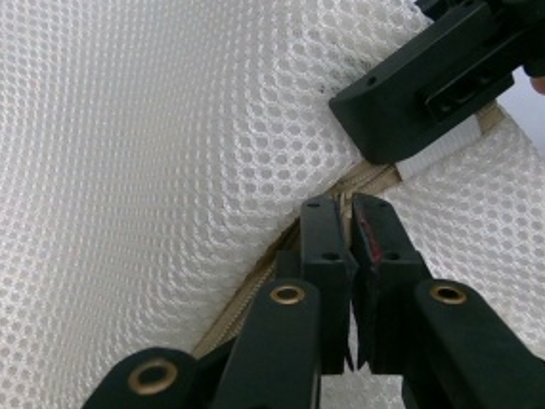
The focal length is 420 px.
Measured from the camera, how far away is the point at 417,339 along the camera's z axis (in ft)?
0.218

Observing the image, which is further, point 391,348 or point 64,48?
point 64,48

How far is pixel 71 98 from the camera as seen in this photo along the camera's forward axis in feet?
0.581

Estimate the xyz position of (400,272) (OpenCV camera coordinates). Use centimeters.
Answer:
(2.3, 1.2, 7.3)

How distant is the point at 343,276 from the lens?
0.074 metres

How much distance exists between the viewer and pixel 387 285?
7.3 centimetres

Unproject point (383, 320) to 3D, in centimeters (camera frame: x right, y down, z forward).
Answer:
(2.0, 2.1, 7.5)

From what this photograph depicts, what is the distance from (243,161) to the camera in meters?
0.135

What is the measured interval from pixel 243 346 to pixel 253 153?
85 millimetres

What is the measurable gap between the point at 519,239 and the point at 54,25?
193mm

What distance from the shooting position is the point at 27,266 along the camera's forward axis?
0.531ft

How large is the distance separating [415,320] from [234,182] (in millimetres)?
82

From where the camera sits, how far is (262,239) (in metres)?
0.128

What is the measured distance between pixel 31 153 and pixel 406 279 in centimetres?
16.0

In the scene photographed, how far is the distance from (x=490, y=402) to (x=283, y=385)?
24 millimetres

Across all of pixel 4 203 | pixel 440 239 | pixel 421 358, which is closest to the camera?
pixel 421 358

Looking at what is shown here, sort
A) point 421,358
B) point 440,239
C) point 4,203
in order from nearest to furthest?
point 421,358
point 440,239
point 4,203

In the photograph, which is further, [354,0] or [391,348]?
[354,0]

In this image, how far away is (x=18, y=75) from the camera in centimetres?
17.9

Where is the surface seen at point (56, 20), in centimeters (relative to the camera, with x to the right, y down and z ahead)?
(-9.0, -7.7, 18.0)

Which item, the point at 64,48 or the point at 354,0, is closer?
the point at 354,0

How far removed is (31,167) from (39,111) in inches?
0.93

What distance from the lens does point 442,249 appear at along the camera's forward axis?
0.119 meters
